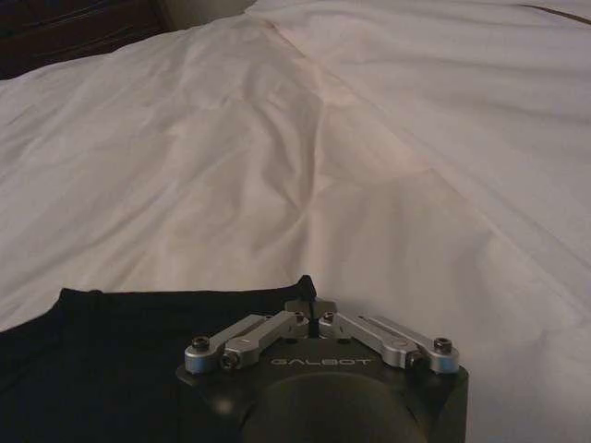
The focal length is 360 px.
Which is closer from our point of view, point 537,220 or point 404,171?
point 537,220

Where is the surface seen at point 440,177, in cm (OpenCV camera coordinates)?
(13.7, -4.3, 33.2)

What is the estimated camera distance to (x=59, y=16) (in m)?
2.275

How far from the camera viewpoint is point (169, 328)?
0.267m

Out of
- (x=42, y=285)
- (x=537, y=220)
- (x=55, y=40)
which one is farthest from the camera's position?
(x=55, y=40)

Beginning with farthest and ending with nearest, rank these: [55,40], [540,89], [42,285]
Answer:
[55,40] → [42,285] → [540,89]

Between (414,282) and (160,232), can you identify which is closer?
(414,282)

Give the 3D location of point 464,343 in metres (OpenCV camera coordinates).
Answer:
(0.103, 0.070, 0.213)

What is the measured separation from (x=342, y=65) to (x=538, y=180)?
1.153ft

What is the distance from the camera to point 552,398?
185 millimetres

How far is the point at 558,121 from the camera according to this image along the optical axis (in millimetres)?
237

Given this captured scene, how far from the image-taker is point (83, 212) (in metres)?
0.433

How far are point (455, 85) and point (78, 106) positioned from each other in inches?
29.81

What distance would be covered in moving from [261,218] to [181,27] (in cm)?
303.8

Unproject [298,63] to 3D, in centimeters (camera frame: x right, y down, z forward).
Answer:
(1.5, -33.0, 73.7)

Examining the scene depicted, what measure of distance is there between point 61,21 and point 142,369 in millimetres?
2830

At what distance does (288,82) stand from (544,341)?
0.534 meters

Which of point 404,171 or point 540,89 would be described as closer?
point 540,89

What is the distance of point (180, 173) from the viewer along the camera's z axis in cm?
45.1

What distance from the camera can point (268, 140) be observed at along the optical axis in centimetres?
46.2

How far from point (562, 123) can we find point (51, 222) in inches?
19.83

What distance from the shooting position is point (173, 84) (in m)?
0.720

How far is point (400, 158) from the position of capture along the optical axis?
0.387 meters
